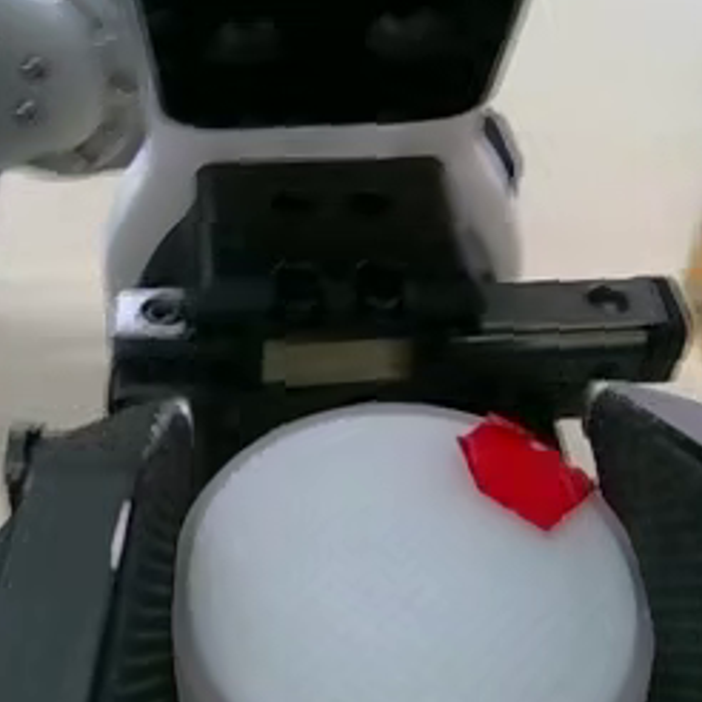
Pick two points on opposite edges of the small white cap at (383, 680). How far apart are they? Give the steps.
Physical span ~ 3.4 cm
Edges: (181, 680), (646, 680)
Span in the image = 646 - 181 = 465 px
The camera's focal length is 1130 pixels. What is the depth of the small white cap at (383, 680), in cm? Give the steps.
Depth = focal length * physical span / span in the image = 1130 * 3.4 / 465 = 8.3 cm
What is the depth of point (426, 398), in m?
0.136
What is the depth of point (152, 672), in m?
0.076
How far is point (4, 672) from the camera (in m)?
0.063
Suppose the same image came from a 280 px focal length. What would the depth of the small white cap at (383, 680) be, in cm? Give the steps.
Depth = focal length * physical span / span in the image = 280 * 3.4 / 465 = 2.0 cm
